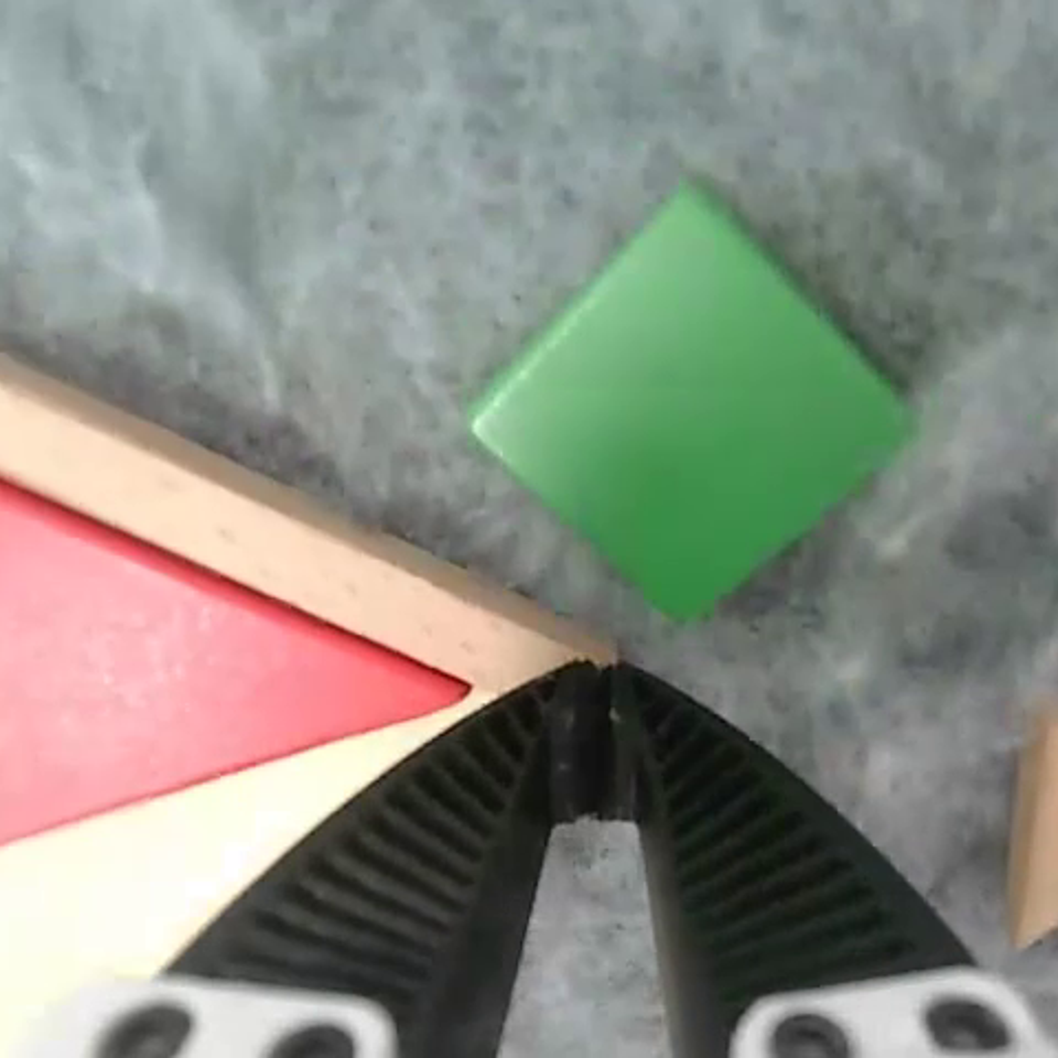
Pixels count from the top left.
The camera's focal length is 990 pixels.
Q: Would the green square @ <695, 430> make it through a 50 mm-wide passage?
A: Yes
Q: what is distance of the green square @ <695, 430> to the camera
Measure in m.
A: 0.106
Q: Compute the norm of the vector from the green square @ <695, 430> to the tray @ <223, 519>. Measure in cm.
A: 5.4
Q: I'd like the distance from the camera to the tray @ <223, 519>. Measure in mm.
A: 113
